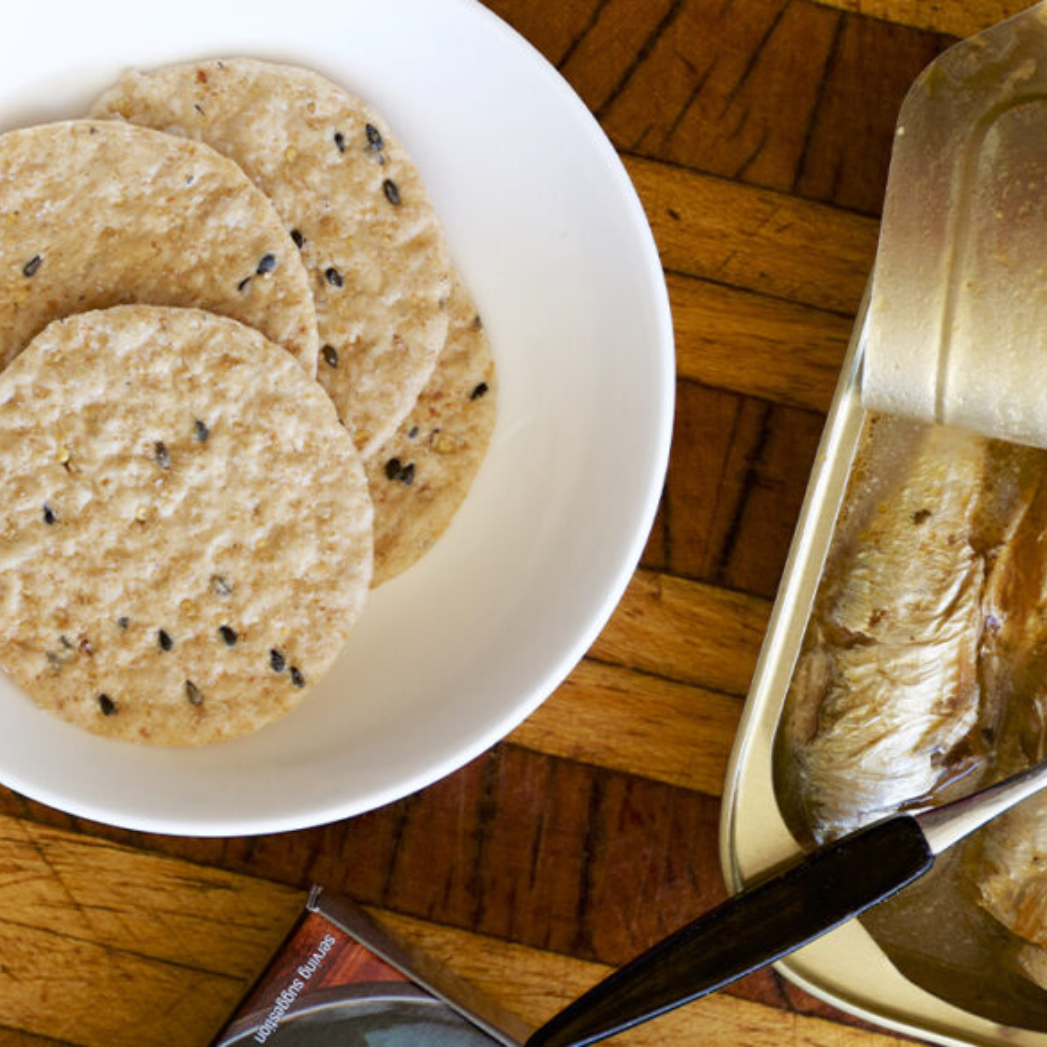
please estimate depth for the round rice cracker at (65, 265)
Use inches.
8.0
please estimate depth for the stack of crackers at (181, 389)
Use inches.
7.9
